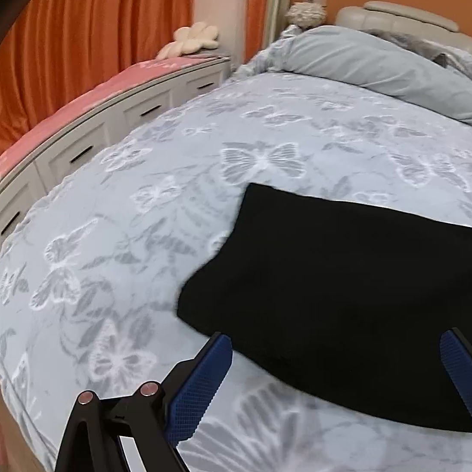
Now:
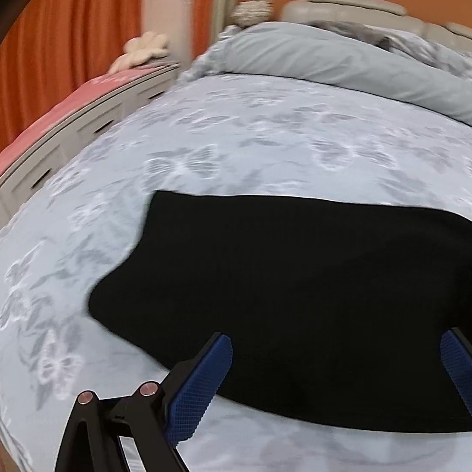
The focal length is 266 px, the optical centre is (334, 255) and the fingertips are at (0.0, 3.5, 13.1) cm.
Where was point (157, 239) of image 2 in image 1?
[253, 235]
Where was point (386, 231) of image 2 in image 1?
out of view
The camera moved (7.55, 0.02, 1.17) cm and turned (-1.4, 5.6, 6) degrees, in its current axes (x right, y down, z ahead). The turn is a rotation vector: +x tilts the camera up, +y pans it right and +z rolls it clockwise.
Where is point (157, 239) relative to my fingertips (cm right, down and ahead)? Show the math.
Same point in image 1: (253, 235)
Lens distortion: too large to triangulate
Depth by eye ≈ 22.7 cm
Right of the camera ≈ -18.0 cm
Down from the camera ≈ -1.6 cm
Offset = (right, down, depth) - fingertips = (-18.0, -1.6, 22.7) - (0.0, 3.5, 13.1) = (-18.0, -5.1, 9.6) cm
Between the fingers? no
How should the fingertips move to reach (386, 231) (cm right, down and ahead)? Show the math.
Same point in image 1: out of view, so can't triangulate
Depth by eye ≈ 26.4 cm
Right of the camera = (x - centre x) · depth / focal length = (386 - 334) · 26.4 / 266 = 5.2 cm
Down from the camera = (y - centre y) · depth / focal length = (231 - 255) · 26.4 / 266 = -2.4 cm
Offset = (right, down, depth) - fingertips = (5.2, -2.4, 26.4) - (0.0, 3.5, 13.1) = (5.2, -5.9, 13.3) cm
Between the fingers? no
